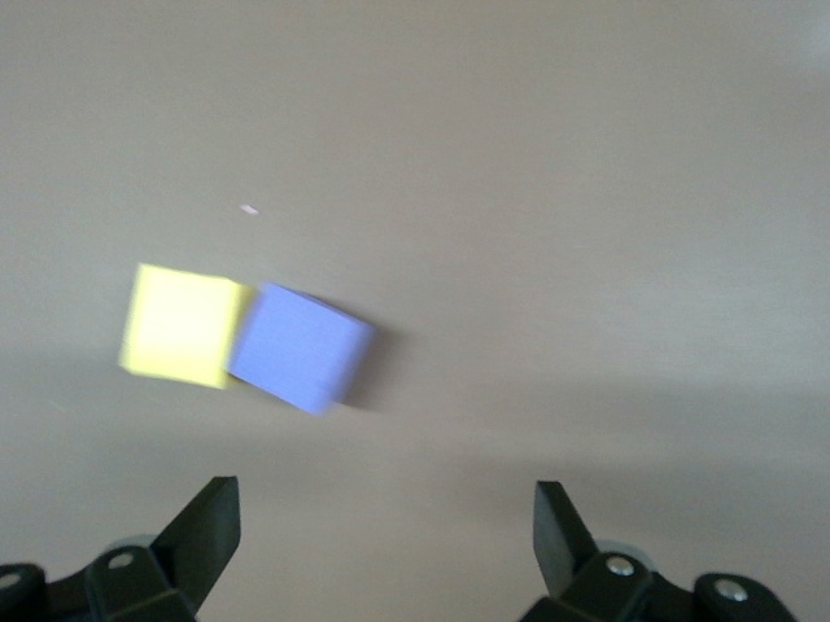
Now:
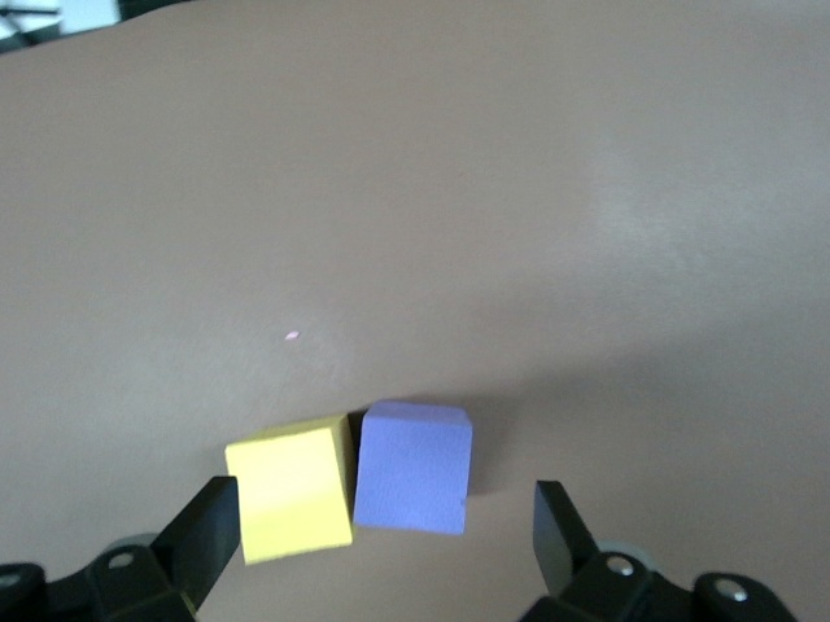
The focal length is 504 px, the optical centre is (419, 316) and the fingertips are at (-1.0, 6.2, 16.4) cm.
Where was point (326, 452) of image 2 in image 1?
[225, 302]
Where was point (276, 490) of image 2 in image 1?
[172, 319]
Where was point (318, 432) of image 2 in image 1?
[224, 281]
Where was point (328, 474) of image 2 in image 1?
[219, 321]
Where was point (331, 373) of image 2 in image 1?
[269, 253]
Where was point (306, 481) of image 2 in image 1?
[199, 320]
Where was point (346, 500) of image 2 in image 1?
[226, 350]
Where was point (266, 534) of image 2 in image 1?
[151, 355]
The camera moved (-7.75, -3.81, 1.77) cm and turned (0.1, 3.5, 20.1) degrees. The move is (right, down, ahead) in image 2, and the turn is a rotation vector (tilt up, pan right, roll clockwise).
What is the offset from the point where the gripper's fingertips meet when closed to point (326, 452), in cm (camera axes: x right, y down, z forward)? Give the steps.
In image 1: (225, 302)
Lens distortion: small
Without the rotation = (225, 302) rotated by (-0.1, -3.5, -20.1) degrees = (197, 377)
Shift in x = 197 - 326 = -129 px
Pixels from centre = 197 - 419 = -222 px
Depth = (focal length * move right - pixels from centre * move ahead) / shift = (504 * (-7.75) - (-222) * 1.77) / (-129) = (-3906 - (-392.94)) / (-129) = -3513.06 / (-129) = 27.2 cm
Right of the camera = (x - centre x) * depth / focal length = (326 - 419) * 27.2 / 504 = -5.0 cm
Down from the camera = (y - centre y) * depth / focal length = (452 - 316) * 27.2 / 504 = 7.3 cm
Offset = (right, down, depth) - fingertips = (-5.0, 7.3, 27.2) - (-1.0, 6.2, 16.4) = (-4.0, 1.1, 10.8) cm
Between the fingers? no
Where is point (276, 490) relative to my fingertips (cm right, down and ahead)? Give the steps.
In image 1: (172, 319)
Lens distortion: small
Without the rotation = (172, 319) rotated by (-0.1, -3.5, -20.1) degrees = (150, 413)
Shift in x = 150 - 276 = -126 px
Pixels from centre = 150 - 419 = -269 px
Depth = (focal length * move right - pixels from centre * move ahead) / shift = (504 * (-7.75) - (-269) * 1.77) / (-126) = (-3906 - (-476.13)) / (-126) = -3429.87 / (-126) = 27.2 cm
Right of the camera = (x - centre x) * depth / focal length = (276 - 419) * 27.2 / 504 = -7.7 cm
Down from the camera = (y - centre y) * depth / focal length = (490 - 316) * 27.2 / 504 = 9.4 cm
Offset = (right, down, depth) - fingertips = (-7.7, 9.4, 27.2) - (-1.0, 6.2, 16.4) = (-6.7, 3.2, 10.8) cm
Between the fingers? no
